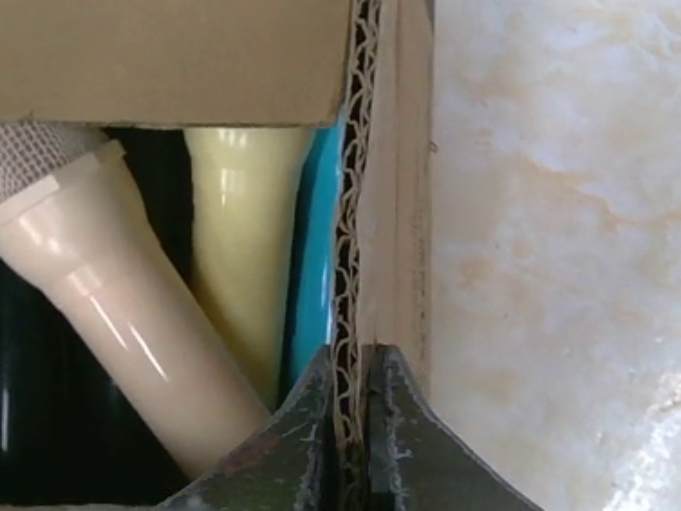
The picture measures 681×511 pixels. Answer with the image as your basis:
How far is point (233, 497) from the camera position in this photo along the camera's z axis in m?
0.080

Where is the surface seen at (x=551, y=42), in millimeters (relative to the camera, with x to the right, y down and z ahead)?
(91, -92, 331)

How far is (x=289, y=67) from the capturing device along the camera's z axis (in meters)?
0.186

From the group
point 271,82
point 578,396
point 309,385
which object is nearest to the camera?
point 309,385

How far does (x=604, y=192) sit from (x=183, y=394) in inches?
7.63

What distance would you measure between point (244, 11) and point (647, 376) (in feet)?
0.738

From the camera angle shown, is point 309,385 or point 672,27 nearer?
point 309,385

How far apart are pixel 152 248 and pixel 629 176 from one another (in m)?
0.200

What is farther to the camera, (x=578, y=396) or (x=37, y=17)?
(x=578, y=396)

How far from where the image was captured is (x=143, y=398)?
0.769ft

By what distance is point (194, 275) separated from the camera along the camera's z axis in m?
0.251

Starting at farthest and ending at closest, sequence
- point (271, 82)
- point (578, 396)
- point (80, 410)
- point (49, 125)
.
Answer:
point (578, 396)
point (80, 410)
point (49, 125)
point (271, 82)

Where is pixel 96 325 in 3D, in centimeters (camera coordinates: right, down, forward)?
(-7.0, 2.0, 22.9)

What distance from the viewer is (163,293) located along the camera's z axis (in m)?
0.234

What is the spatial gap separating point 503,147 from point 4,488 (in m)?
0.228

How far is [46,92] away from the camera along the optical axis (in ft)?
0.655

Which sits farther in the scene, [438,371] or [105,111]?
[438,371]

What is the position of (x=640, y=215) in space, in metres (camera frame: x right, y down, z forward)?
(0.126, -0.017, 0.321)

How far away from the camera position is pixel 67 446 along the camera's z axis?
0.847 ft

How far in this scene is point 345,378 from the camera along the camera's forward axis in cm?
12.2

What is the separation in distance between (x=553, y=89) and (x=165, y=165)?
0.170 m

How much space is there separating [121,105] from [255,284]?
7.6 centimetres

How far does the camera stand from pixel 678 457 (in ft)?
1.029
